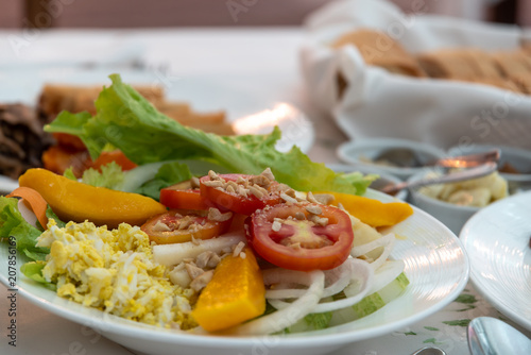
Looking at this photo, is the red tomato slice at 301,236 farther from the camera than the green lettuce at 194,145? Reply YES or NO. NO
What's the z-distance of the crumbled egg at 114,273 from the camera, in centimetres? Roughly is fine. 44 centimeters
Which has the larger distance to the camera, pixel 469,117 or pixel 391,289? pixel 469,117
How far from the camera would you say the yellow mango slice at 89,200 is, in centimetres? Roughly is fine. 51 centimeters
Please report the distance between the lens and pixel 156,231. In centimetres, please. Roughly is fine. 49 centimeters
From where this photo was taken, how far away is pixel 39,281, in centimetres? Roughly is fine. 44 centimeters
